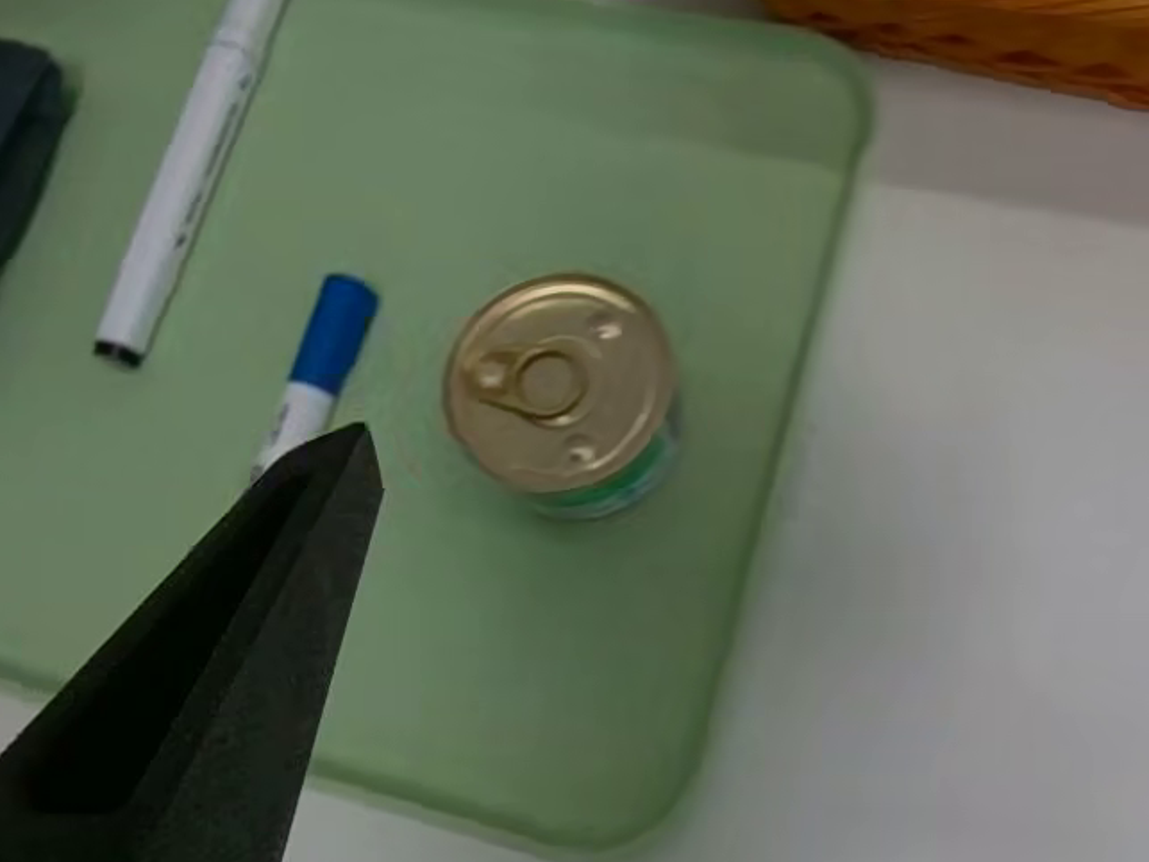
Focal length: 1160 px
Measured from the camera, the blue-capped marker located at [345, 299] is 37 centimetres away.
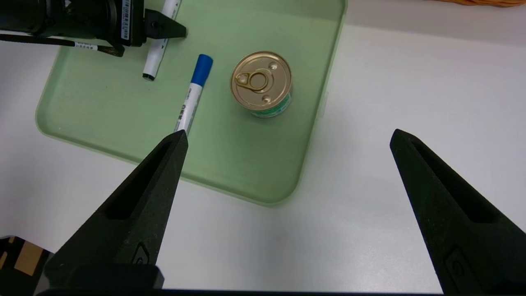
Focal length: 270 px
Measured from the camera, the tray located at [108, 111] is 36 centimetres away.
